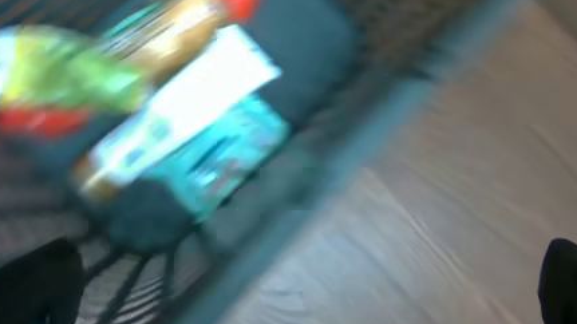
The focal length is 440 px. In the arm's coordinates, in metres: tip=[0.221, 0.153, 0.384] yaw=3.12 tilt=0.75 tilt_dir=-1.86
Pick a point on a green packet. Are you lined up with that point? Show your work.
Green packet: pixel (202, 170)
Where the gripper would land, going straight down: (239, 243)
Gap right in the picture ≈ -0.015 m
Gap up in the picture ≈ 0.061 m
Picture right, in the arm's axes = (cos(yaw), sin(yaw)) = (cos(3.12), sin(3.12)) = (-1.000, 0.022)
Picture up, in the arm's axes = (-sin(yaw), cos(yaw)) = (-0.022, -1.000)
Move = gap right · picture right + gap up · picture up = -0.015 · (-1.000, 0.022) + 0.061 · (-0.022, -1.000) = (0.014, -0.061) m
Target = tip + move = (0.221, 0.153) + (0.014, -0.061) = (0.235, 0.092) m
Distance to move = √(0.014² + (-0.061)²) = 0.063 m
Lined up (within 0.02 m)? 0.063 ≥ 0.02, so no
